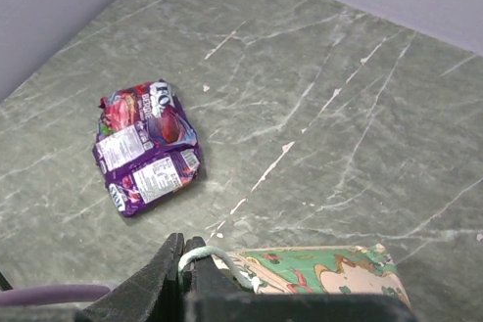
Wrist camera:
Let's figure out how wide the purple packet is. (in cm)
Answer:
15.0 cm
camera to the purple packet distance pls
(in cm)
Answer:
56.3 cm
